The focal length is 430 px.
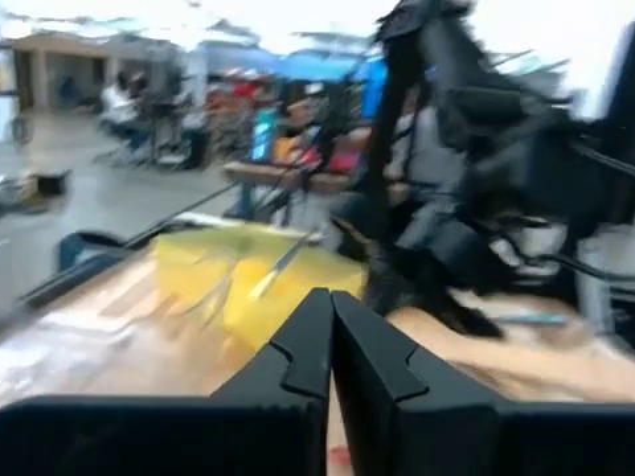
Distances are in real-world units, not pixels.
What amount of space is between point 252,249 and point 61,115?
16.863 feet

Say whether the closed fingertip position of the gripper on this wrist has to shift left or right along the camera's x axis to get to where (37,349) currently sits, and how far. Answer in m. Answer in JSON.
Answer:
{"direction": "left", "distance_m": 0.299}

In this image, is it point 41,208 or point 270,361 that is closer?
point 270,361

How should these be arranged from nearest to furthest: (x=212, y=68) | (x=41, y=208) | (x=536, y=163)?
(x=536, y=163) < (x=41, y=208) < (x=212, y=68)

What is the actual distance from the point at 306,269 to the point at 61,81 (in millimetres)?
5323

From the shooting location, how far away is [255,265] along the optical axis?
2.383ft

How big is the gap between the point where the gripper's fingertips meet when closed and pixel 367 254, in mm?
675

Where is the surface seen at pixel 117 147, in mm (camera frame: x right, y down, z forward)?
(-2361, -1068, 4889)

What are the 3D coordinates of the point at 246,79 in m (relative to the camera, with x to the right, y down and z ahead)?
(-0.766, -1.701, 4.573)

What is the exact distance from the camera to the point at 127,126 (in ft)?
15.859

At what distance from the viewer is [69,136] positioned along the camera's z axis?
189.94 inches

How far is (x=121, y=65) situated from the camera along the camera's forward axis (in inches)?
182.99

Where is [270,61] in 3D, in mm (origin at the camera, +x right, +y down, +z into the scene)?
(-501, -1867, 4507)

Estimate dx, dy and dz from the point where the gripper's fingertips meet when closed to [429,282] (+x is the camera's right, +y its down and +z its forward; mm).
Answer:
(91, 17, 258)

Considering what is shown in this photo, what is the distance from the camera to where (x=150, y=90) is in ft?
15.495

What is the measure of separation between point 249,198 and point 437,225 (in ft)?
5.553

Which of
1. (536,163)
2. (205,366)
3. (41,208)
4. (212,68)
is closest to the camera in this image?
(536,163)

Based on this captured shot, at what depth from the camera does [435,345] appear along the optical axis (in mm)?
553

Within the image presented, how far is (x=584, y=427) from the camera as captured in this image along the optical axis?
3.5 centimetres

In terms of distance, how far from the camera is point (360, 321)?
0.086 meters

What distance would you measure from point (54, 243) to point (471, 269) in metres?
0.582

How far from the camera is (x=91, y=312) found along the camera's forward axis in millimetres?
516

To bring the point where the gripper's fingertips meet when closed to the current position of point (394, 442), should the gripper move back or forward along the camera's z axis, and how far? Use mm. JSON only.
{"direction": "back", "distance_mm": 48}

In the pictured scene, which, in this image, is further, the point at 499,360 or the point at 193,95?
the point at 193,95

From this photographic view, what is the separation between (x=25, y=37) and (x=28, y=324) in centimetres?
539.8

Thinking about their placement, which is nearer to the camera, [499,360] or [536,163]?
[536,163]

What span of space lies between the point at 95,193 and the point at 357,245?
370.2cm
